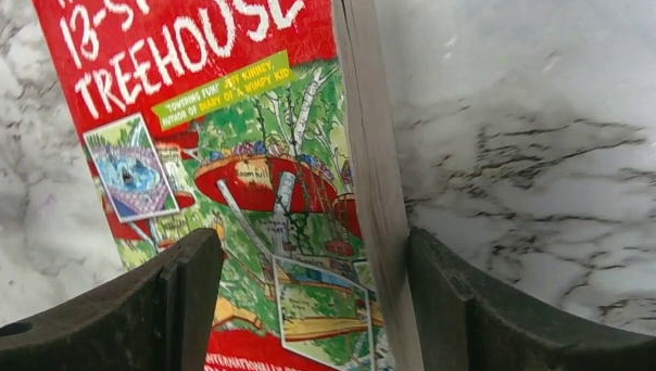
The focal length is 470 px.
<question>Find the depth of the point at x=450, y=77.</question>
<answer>12.9 centimeters</answer>
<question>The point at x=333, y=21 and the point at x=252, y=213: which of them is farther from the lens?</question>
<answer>the point at x=252, y=213</answer>
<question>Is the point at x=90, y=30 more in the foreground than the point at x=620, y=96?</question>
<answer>no</answer>
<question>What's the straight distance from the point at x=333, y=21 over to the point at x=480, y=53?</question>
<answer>4.0 centimeters</answer>
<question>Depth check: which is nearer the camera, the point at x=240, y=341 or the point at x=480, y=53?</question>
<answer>the point at x=480, y=53</answer>
